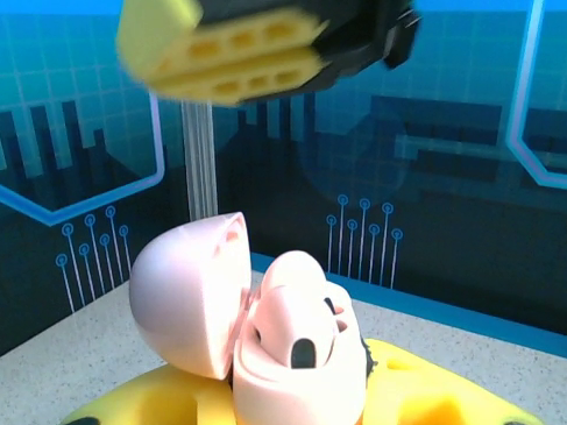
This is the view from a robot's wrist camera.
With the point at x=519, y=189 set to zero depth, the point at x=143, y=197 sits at 0.162 metres.
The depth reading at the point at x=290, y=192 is 0.765 metres.
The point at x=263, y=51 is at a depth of 0.143 metres.
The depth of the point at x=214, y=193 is 0.837 metres.
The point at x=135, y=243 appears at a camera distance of 0.745 metres.
